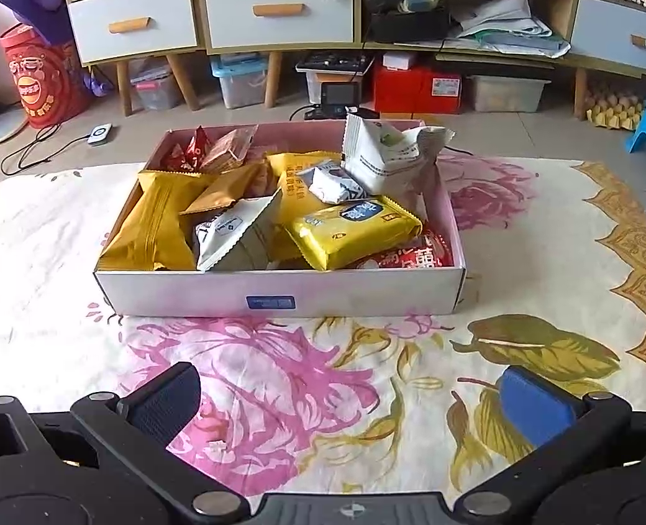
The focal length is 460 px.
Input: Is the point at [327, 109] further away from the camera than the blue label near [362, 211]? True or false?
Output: true
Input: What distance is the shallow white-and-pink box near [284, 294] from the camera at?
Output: The camera is 30.0 cm from the shallow white-and-pink box near [284, 294].
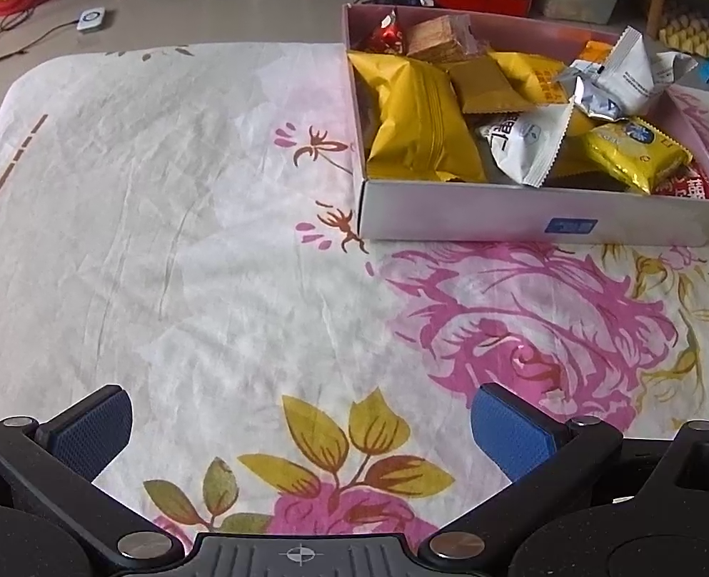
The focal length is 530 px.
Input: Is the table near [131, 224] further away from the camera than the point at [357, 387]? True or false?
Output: true
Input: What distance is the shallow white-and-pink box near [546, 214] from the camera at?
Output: The camera is 28.6 cm from the shallow white-and-pink box near [546, 214].
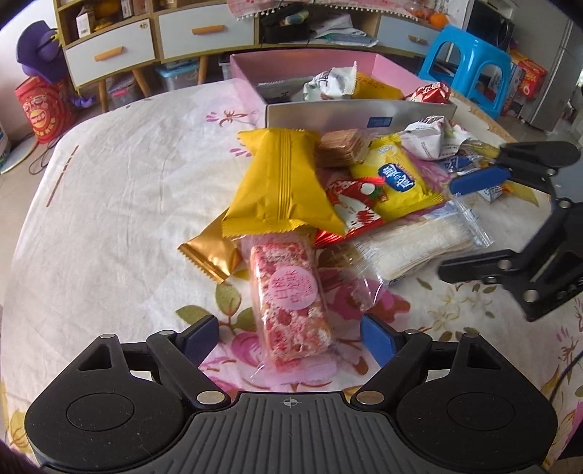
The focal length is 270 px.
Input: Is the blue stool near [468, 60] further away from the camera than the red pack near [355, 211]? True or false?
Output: true
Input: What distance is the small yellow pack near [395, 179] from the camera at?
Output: The camera is 20.4 cm from the small yellow pack near [395, 179].
